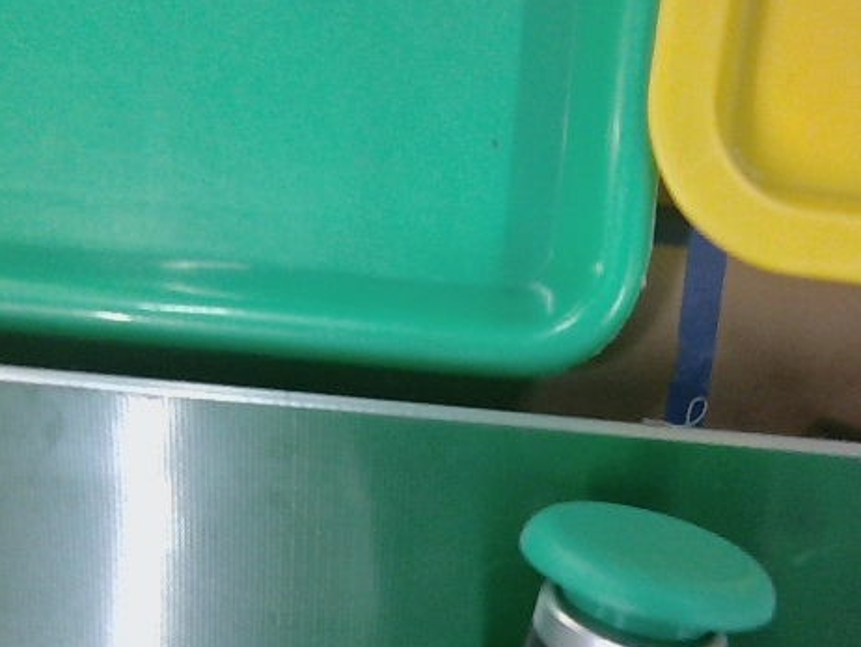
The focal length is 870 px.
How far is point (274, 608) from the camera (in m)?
0.16
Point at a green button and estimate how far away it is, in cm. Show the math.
Location: (655, 577)
Endpoints: (523, 537), (770, 613)
Apparent span = sqrt((770 - 523)^2 + (613 - 537)^2) = 258 px
Actual span: about 4.0 cm
Depth = focal length * actual span / apparent span = 870 * 4.0 / 258 = 13.5 cm
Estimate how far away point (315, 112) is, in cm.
21.6
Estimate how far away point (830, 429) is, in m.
0.22
